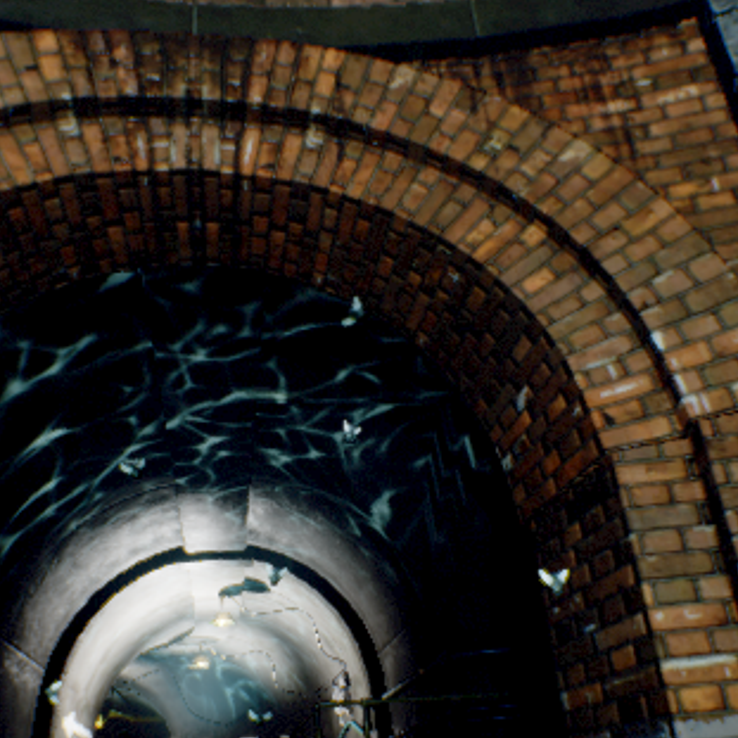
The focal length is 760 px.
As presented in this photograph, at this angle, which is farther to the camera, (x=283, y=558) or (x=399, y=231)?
(x=283, y=558)

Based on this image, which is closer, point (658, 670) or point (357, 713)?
point (658, 670)

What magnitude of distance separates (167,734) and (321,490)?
24694mm

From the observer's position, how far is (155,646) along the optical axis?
16.0m

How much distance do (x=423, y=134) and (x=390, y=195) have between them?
1.01ft

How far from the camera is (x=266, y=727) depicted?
16551 mm

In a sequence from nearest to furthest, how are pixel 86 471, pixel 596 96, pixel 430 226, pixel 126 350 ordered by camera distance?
pixel 430 226 < pixel 596 96 < pixel 126 350 < pixel 86 471

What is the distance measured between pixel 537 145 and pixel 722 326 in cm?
116

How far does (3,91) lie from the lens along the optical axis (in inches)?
134

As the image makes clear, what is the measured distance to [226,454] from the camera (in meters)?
7.54

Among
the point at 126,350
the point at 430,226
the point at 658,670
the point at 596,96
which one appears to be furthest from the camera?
the point at 126,350

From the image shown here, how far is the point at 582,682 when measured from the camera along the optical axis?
3106mm

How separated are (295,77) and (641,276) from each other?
1.86m

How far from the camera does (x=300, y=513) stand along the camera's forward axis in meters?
8.94

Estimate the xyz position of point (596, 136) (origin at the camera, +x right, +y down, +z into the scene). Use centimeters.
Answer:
(105, -105, 377)

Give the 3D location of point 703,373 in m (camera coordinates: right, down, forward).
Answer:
(1.26, 0.04, 2.96)

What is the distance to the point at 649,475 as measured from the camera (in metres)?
2.96

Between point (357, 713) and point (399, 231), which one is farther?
point (357, 713)

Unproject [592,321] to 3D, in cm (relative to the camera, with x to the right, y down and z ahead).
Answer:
(92, -17, 328)

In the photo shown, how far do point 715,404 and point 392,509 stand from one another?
5.12m

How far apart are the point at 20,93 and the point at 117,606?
9.06 metres

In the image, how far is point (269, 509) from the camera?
911cm

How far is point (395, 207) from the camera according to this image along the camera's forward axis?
3.64m
